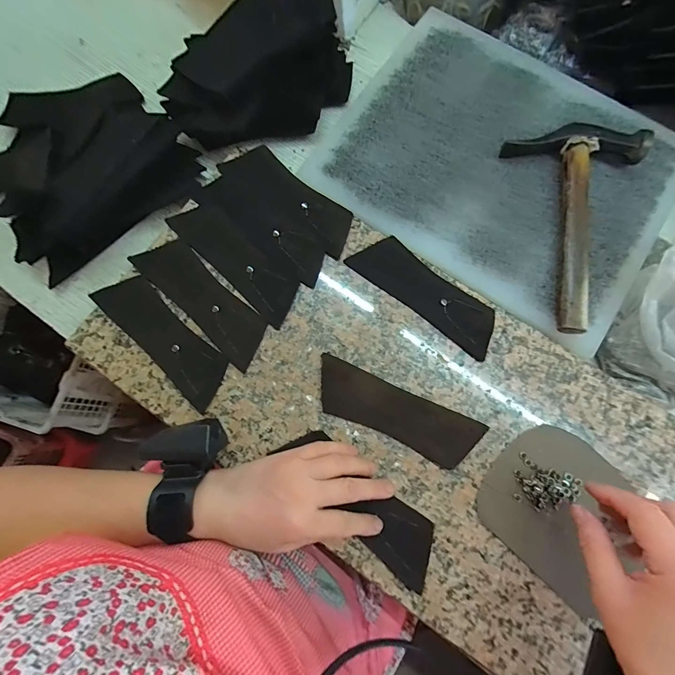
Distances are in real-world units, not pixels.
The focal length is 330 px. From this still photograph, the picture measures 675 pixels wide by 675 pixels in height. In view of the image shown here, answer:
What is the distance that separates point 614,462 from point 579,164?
1.012 ft

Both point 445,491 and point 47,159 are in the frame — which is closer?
point 445,491

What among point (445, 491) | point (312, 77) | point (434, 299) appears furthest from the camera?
point (312, 77)

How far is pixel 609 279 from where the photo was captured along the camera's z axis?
355 mm

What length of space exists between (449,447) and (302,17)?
0.476 metres

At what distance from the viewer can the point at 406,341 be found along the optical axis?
34.6 centimetres

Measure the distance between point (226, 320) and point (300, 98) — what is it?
0.911ft

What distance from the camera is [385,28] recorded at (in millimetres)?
468

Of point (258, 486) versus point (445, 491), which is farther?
point (445, 491)

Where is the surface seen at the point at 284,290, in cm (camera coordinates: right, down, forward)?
(-5.6, -5.0, 35.3)

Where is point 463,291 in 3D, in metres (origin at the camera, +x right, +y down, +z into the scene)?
(0.135, -0.049, 0.356)

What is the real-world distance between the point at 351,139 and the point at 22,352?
900mm

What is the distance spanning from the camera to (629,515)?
0.232m

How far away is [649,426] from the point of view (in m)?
0.329

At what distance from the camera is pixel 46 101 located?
0.398 metres

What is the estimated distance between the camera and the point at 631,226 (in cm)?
36.4

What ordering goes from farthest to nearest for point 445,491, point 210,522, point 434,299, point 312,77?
point 312,77 > point 434,299 > point 445,491 > point 210,522

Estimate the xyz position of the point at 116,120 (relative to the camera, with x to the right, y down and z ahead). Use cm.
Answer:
(-25.4, -24.9, 38.2)

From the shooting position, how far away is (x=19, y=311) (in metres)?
0.828

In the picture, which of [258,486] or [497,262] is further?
[497,262]

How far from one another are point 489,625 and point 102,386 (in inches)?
33.44

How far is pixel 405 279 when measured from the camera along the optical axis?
0.360 meters

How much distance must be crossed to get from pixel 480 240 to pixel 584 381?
17.9 centimetres
